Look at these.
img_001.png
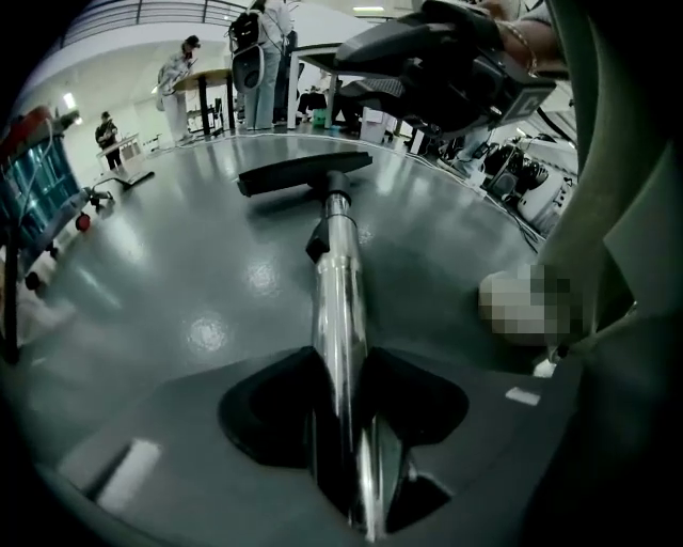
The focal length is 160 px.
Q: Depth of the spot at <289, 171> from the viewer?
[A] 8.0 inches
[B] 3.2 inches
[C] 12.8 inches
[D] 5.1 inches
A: [A] 8.0 inches
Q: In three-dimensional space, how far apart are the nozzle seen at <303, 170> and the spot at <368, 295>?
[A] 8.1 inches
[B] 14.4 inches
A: [A] 8.1 inches
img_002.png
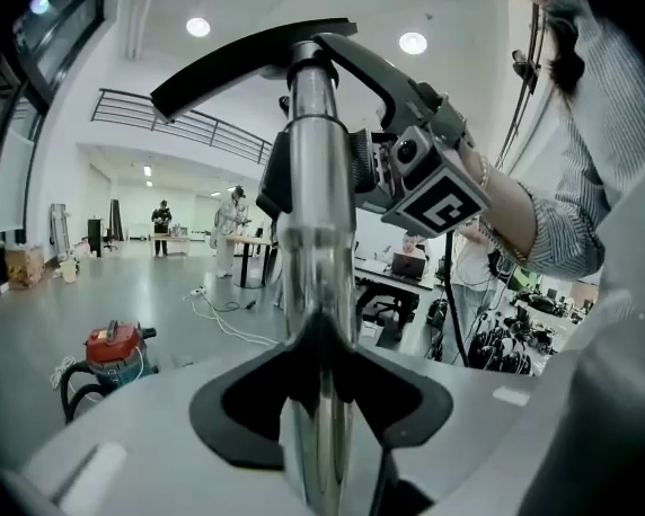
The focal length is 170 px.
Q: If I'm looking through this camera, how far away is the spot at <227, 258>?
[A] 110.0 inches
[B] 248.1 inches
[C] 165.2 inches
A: [A] 110.0 inches
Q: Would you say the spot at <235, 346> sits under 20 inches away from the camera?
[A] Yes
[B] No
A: [B] No
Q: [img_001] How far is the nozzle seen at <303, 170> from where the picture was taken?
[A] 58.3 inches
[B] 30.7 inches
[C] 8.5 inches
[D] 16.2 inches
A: [C] 8.5 inches
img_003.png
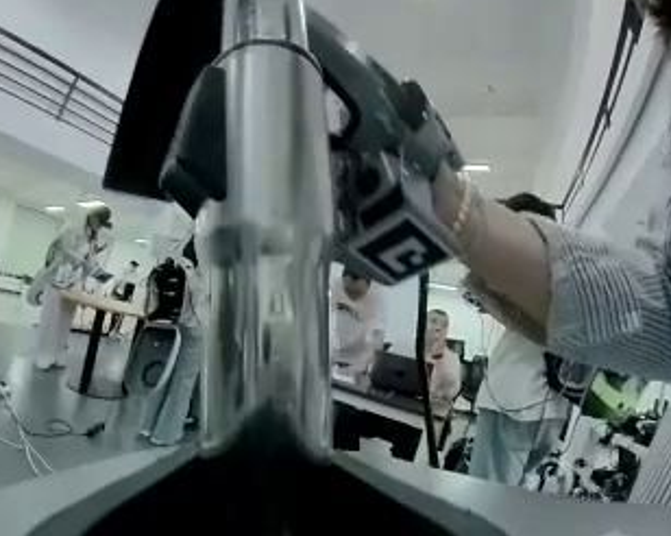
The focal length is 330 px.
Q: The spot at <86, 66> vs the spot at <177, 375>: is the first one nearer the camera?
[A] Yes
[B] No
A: [B] No
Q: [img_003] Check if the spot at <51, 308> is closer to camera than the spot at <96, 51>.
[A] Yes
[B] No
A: [A] Yes
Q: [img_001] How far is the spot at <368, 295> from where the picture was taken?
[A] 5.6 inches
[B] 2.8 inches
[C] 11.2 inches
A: [A] 5.6 inches
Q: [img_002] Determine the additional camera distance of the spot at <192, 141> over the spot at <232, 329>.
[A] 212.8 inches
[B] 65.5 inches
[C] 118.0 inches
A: [B] 65.5 inches
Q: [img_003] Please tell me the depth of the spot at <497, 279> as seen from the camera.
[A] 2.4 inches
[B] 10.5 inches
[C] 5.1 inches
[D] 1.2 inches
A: [B] 10.5 inches
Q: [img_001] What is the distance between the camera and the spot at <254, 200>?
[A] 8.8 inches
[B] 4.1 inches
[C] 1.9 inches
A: [A] 8.8 inches
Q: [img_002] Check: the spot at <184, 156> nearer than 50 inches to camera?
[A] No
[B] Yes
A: [A] No
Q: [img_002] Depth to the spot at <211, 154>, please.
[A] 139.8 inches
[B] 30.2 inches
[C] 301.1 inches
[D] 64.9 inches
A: [A] 139.8 inches
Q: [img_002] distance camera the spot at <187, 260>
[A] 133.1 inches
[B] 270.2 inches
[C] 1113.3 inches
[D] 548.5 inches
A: [A] 133.1 inches
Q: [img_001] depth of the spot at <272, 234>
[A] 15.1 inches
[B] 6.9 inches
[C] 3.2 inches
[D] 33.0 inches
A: [B] 6.9 inches
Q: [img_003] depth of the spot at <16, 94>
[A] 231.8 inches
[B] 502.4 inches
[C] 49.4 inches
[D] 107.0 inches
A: [D] 107.0 inches
